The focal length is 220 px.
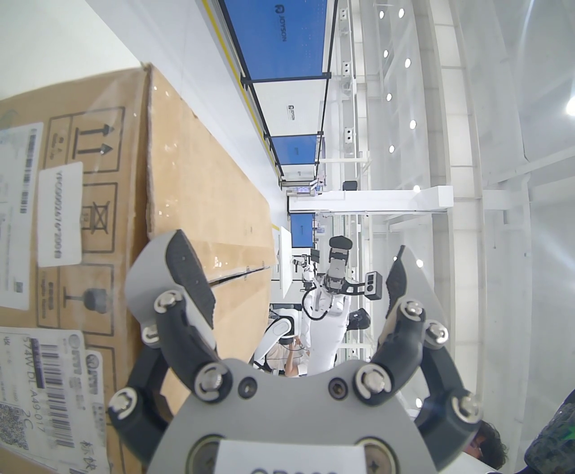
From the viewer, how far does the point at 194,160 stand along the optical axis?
140 mm

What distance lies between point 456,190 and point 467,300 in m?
2.105

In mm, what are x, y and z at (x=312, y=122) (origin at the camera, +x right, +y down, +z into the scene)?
(322, -1917, 3569)

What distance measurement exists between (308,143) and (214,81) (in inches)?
100.39

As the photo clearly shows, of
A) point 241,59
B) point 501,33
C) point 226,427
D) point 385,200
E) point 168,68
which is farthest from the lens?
point 385,200

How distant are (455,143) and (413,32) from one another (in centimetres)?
278.4

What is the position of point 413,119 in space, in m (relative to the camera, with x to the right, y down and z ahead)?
(2.780, -2.721, 4.824)

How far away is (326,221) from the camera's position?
6.834m

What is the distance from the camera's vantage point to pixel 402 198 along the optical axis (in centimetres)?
491.5

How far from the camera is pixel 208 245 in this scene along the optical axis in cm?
15.6

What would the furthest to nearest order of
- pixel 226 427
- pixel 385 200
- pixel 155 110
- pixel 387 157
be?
pixel 387 157 → pixel 385 200 → pixel 155 110 → pixel 226 427

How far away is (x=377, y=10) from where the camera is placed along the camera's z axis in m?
4.971

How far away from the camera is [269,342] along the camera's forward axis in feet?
6.425

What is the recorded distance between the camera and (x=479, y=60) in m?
3.503

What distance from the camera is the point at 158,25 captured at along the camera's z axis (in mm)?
1160

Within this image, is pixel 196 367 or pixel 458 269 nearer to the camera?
pixel 196 367

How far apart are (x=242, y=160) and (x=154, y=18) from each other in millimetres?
1734

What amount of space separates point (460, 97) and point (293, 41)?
12.277 ft

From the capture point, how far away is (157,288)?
0.083 meters

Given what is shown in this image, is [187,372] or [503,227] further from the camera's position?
[503,227]

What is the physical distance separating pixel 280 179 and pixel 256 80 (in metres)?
3.106

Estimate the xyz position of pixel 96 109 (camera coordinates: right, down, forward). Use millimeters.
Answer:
(-97, -63, 99)
